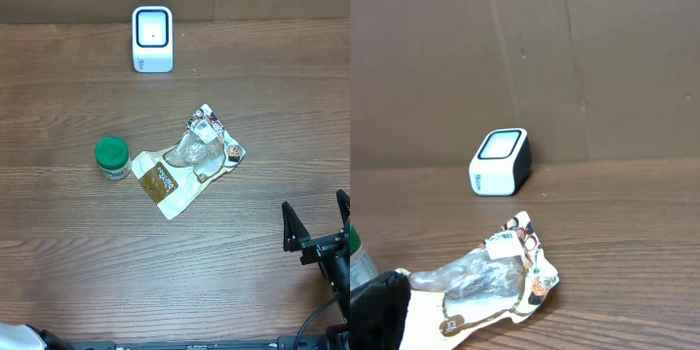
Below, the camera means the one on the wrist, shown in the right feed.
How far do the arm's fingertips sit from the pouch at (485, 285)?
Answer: 269 mm
